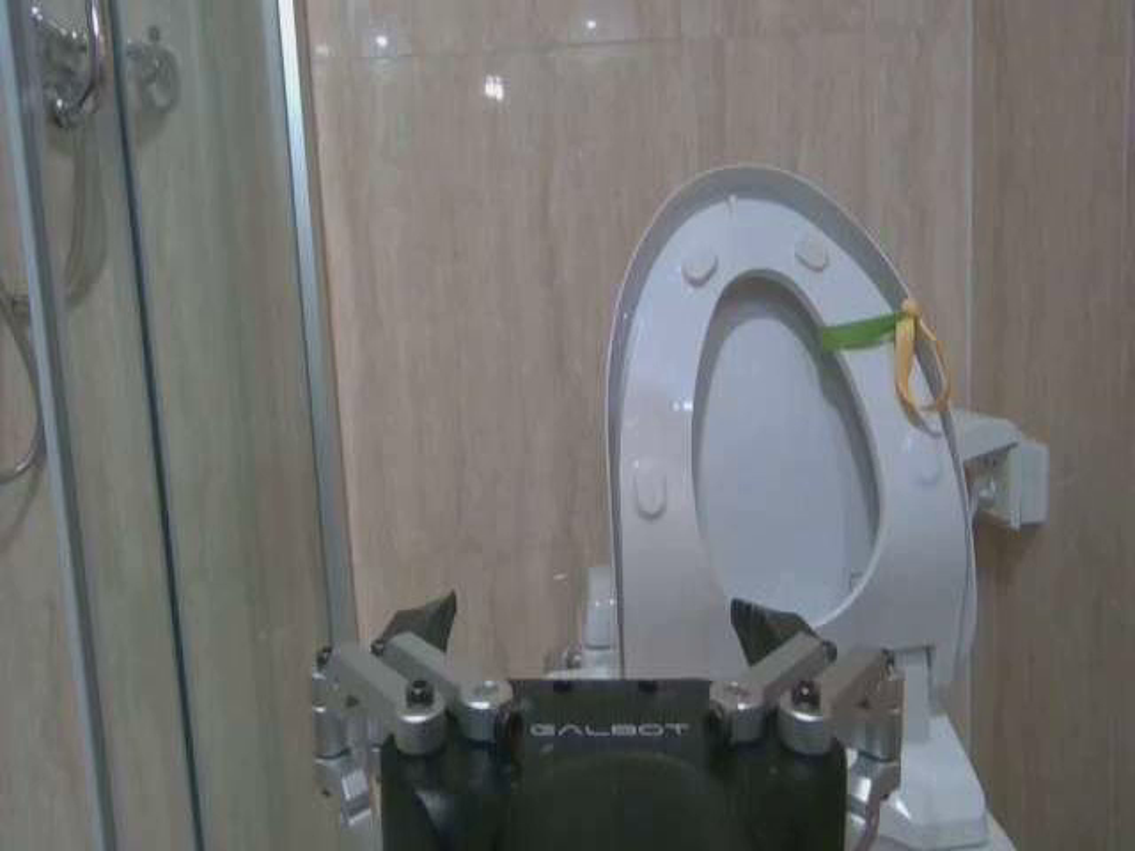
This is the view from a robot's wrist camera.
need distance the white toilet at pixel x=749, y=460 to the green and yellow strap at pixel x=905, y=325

0.195 meters

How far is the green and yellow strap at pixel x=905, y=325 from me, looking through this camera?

0.615 meters

